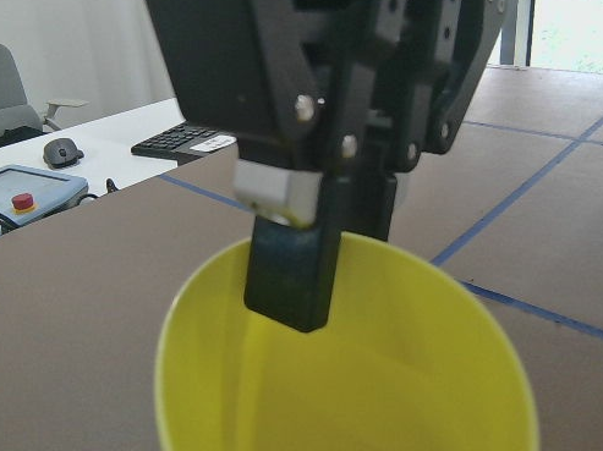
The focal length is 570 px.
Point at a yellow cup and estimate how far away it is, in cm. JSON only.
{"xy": [410, 381], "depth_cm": 14.8}
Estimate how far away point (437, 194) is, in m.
0.63
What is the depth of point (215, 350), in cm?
13.8
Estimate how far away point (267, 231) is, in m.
0.14
